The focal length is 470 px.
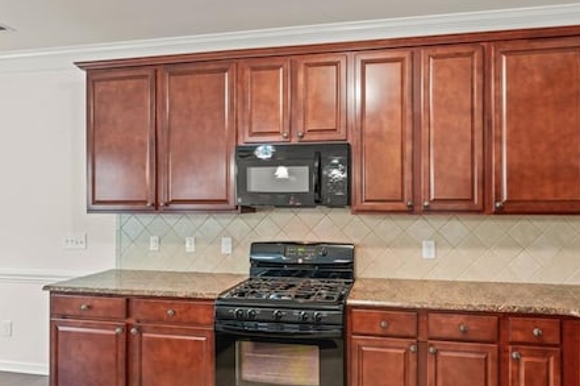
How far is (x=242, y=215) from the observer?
348cm

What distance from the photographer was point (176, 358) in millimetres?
2896

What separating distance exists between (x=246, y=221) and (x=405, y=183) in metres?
1.24

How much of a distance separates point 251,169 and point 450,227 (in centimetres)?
139

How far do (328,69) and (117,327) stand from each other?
6.90 ft

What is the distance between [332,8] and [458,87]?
94cm

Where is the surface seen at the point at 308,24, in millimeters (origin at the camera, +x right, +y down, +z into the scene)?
(132, -1161, 3228)

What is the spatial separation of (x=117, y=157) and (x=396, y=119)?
1.94 metres

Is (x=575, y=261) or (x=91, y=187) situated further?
(x=91, y=187)

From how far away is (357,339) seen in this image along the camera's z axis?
2598 mm

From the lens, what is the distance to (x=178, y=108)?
10.6 ft

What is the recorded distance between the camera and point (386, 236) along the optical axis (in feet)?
10.5

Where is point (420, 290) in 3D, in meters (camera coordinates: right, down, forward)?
(0.80, 0.60, 2.79)

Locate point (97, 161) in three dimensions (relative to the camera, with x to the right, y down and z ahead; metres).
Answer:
(-1.35, -0.22, 3.39)

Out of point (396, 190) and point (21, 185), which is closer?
point (396, 190)

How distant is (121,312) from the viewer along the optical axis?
9.84 feet

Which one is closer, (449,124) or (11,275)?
(449,124)

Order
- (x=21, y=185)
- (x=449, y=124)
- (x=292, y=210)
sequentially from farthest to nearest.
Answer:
1. (x=21, y=185)
2. (x=292, y=210)
3. (x=449, y=124)

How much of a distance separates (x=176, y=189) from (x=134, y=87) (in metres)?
0.77

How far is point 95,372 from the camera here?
3046mm

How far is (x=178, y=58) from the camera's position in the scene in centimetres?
321

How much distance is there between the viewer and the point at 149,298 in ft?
9.71

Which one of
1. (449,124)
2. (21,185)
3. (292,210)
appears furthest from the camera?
(21,185)
